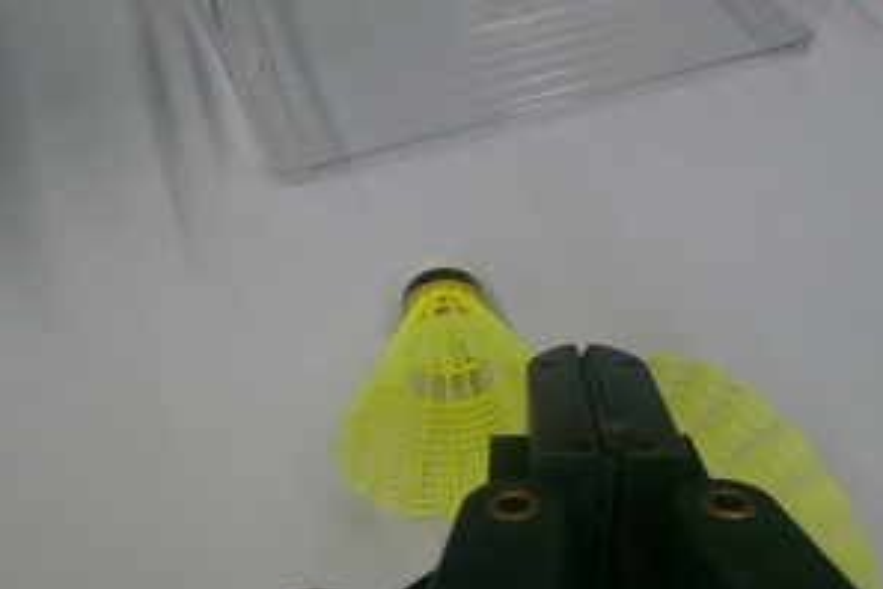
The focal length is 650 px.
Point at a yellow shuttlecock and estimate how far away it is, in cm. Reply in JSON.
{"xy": [444, 394], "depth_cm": 20.5}
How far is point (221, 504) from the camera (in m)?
0.191
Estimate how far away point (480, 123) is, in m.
0.270
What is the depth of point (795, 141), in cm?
27.2
